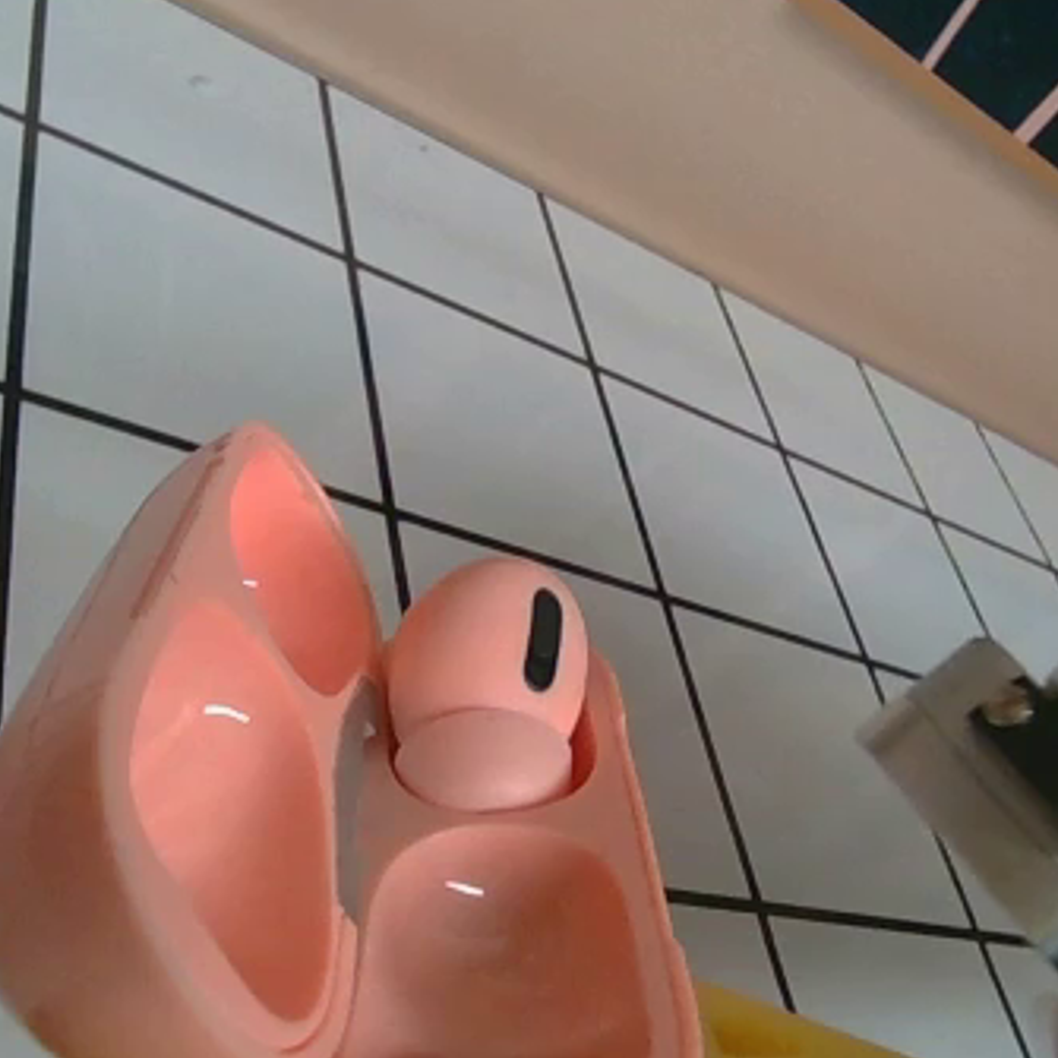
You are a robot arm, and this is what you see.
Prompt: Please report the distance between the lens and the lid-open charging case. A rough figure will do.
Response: around 3 inches

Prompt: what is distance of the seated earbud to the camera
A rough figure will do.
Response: around 3 inches

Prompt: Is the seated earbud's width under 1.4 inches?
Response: yes

